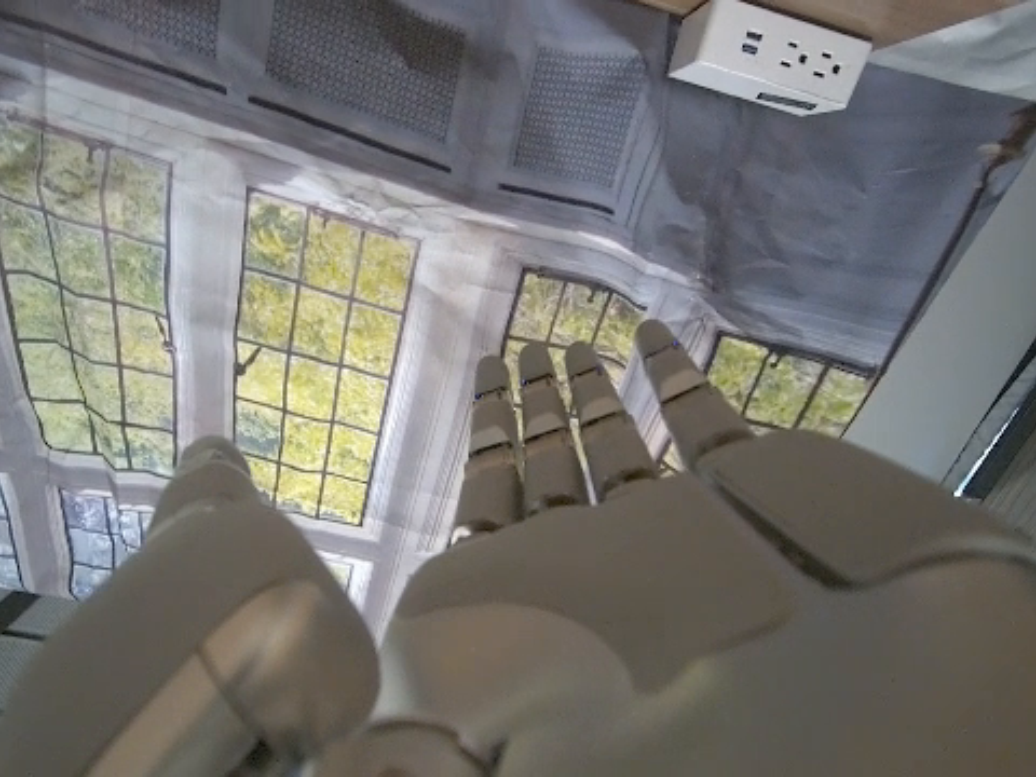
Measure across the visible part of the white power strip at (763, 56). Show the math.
Actual size ≈ 15.2 cm
Edges: (680, 31), (855, 85)
Size in pixels = √((855 − 680)² + (85 − 31)²) = 183 px
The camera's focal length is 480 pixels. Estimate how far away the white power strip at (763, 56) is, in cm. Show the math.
Depth = focal length × actual size / size in pixels = 480 × 15.2 / 183 = 39.9 cm
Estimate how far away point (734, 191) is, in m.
0.49
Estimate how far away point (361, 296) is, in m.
0.50
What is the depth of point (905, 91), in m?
0.44
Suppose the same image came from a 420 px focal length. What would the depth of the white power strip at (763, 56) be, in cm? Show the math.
Depth = focal length × actual size / size in pixels = 420 × 15.2 / 183 = 34.9 cm
